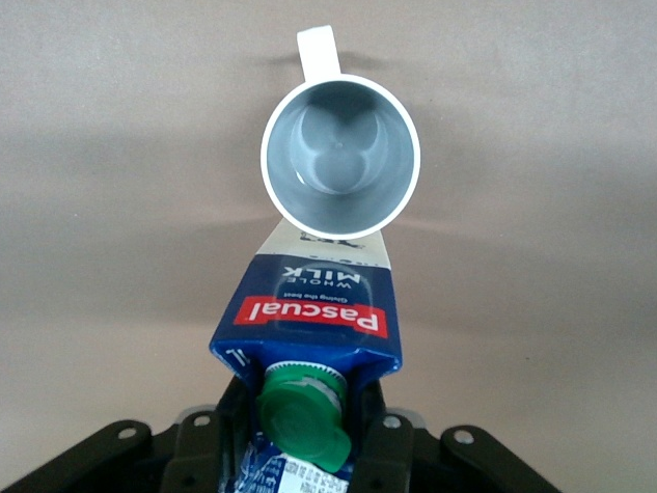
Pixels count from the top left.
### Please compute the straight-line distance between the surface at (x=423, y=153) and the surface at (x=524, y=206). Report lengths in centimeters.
That's roughly 8.8 centimeters.

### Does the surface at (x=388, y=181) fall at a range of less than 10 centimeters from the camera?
No.

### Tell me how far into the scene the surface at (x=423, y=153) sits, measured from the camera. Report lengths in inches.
About 11.6 inches.

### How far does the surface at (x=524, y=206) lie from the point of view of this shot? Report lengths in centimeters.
I'd estimate 30.4 centimeters.

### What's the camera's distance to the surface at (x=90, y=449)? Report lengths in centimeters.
I'd say 10.0 centimeters.

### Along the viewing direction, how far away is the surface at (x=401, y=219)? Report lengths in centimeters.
Roughly 31.0 centimeters.

